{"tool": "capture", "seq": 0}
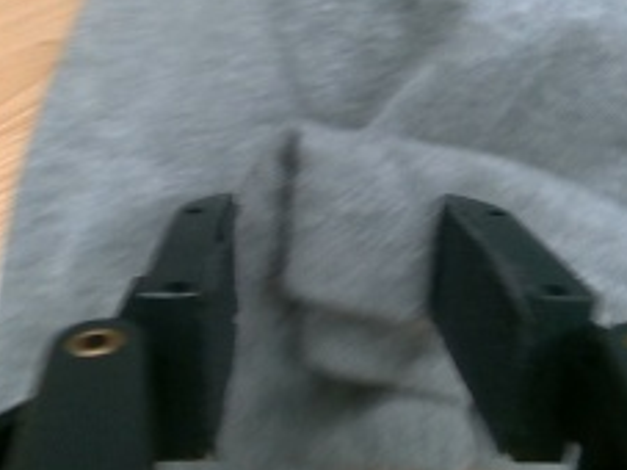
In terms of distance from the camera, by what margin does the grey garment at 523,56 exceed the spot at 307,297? Close to 0.023 metres.
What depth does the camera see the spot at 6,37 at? The depth is 0.181 metres.
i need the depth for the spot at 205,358 About 0.075 metres from the camera.
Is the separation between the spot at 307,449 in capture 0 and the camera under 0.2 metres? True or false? true
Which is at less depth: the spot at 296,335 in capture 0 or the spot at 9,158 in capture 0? That would be the spot at 296,335 in capture 0.
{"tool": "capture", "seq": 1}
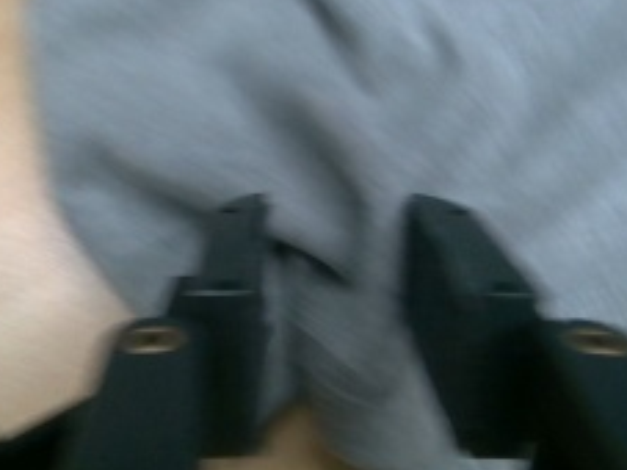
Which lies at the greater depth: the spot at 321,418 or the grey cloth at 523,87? The grey cloth at 523,87, by depth.
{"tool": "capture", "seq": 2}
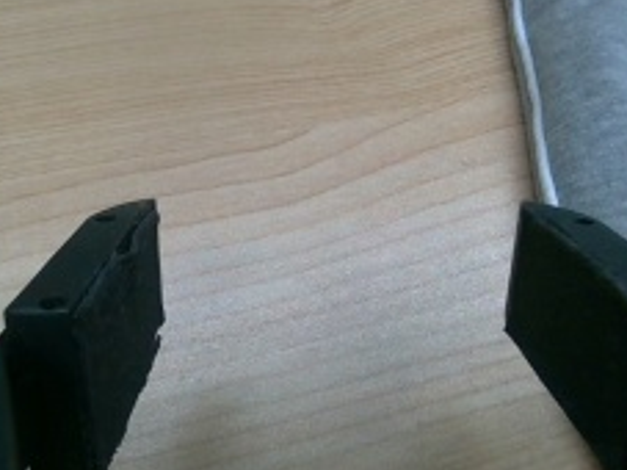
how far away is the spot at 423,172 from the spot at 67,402 Close to 0.106 metres.
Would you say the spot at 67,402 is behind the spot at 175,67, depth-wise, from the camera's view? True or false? false
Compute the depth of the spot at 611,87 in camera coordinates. The depth is 0.143 metres.
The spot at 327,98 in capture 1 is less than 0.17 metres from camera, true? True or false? true
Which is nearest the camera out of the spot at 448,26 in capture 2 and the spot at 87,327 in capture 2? The spot at 87,327 in capture 2 is nearer the lens.
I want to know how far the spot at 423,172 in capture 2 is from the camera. It's about 0.152 metres away.
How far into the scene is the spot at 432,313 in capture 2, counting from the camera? The depth is 0.133 metres.
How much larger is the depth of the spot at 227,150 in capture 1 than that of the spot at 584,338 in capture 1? Around 0.053 metres deeper.
